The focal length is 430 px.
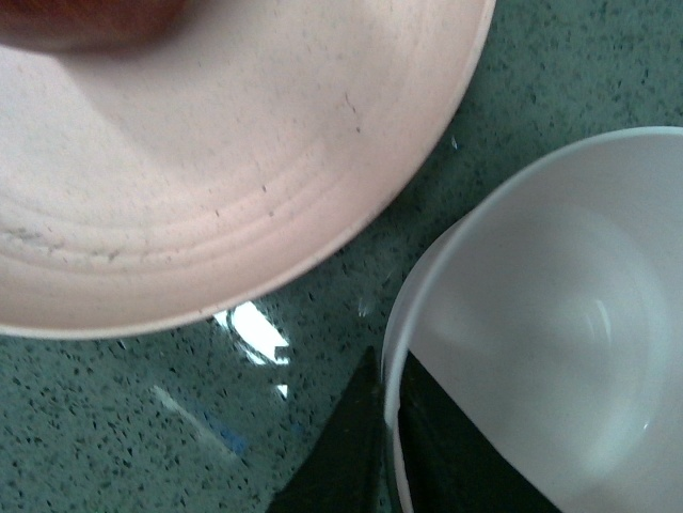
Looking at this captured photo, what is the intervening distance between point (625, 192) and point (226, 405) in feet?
0.443

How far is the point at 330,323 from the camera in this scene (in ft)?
0.460

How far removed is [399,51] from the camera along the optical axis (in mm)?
128

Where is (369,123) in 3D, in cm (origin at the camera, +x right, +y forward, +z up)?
(0.8, 13.0, 4.2)

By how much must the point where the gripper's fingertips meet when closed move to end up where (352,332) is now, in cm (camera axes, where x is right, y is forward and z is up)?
(-0.4, 3.9, -0.1)

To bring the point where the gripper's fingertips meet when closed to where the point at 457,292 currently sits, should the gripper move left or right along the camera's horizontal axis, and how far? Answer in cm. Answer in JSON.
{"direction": "right", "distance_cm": 2.8}

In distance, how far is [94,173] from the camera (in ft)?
0.430

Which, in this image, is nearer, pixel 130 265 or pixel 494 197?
pixel 494 197

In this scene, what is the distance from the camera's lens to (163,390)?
0.452 ft

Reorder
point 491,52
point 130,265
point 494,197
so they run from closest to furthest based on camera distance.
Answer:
point 494,197
point 130,265
point 491,52

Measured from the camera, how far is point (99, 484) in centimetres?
13.6

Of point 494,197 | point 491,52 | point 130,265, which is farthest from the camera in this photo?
point 491,52

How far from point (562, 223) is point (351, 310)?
0.072 metres

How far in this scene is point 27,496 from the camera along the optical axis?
0.447ft

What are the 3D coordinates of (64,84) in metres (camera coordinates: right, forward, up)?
(-0.086, 0.130, 0.055)

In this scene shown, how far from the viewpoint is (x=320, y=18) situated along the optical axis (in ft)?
0.443

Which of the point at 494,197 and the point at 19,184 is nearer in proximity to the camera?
the point at 494,197

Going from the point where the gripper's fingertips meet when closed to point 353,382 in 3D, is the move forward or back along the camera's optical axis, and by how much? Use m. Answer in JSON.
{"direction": "back", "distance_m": 0.017}

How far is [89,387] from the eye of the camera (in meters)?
0.138

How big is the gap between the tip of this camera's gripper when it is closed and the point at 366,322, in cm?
3.9

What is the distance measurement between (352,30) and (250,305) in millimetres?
95

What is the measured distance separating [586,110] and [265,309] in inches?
5.02

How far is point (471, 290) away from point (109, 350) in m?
0.119

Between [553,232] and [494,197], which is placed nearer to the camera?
[494,197]

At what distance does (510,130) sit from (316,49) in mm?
70

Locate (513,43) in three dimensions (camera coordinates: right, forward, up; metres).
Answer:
(0.060, 0.146, 0.076)

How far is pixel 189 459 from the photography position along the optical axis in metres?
0.136
